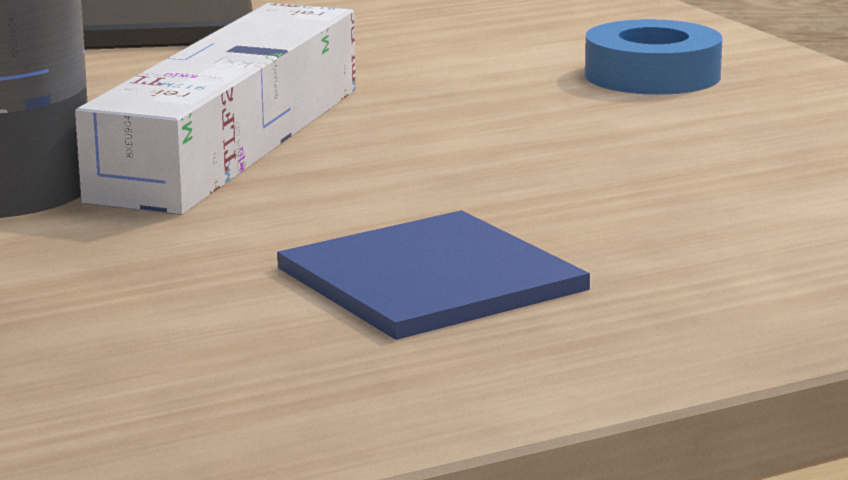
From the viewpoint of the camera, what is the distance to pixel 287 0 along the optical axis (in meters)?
1.062

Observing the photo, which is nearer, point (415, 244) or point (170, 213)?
point (415, 244)

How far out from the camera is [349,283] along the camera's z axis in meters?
0.659

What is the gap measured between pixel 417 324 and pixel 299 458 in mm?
93

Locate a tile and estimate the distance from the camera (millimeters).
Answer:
[431, 273], 667 millimeters

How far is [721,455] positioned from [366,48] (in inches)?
16.69

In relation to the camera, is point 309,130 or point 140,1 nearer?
point 309,130

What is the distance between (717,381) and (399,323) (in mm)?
101

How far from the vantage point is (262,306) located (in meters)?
0.657

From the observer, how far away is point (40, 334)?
636mm

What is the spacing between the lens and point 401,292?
651mm

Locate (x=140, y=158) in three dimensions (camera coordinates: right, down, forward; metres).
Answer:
(-0.105, -0.030, 0.739)

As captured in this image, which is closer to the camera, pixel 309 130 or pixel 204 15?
pixel 309 130

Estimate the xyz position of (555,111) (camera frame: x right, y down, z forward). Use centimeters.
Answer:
(5.7, -5.6, 86.5)

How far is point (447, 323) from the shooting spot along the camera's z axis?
639 mm

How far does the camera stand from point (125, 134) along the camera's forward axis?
738mm

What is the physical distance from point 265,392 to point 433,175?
0.209m

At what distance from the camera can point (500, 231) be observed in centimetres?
70.5
